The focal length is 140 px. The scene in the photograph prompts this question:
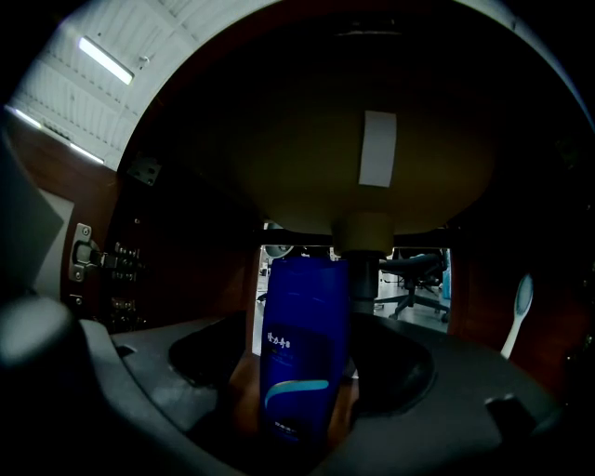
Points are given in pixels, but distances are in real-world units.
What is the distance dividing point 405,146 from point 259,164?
12.7 centimetres

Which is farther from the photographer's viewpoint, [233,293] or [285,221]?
[233,293]

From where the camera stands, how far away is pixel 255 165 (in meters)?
0.128

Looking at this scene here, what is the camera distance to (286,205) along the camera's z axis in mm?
160

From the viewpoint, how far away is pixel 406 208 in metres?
0.118

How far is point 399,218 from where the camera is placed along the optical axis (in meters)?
0.135

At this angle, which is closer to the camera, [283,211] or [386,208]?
[386,208]

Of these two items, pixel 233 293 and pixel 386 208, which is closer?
pixel 386 208

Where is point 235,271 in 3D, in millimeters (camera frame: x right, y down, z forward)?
(-160, 71, 343)

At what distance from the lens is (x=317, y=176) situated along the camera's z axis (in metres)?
0.117

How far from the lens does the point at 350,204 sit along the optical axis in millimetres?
132

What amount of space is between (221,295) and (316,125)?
34.7cm

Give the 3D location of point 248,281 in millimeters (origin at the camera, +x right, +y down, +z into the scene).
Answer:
(-143, 111, 391)

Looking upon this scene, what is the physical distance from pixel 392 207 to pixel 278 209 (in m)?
0.129

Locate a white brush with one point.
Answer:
[519,317]

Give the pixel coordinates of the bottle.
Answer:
(303, 357)

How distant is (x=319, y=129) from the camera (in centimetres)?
8.9

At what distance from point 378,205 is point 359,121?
0.076 metres

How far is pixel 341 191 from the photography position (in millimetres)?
121
